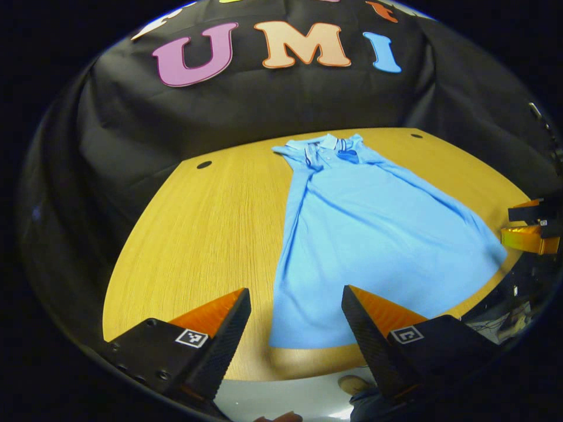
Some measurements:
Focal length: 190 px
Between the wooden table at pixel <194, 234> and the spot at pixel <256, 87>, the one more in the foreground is the wooden table at pixel <194, 234>.
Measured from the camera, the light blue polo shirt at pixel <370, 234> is 9.0 inches away.
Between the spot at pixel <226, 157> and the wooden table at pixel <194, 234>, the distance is 14.5 inches.
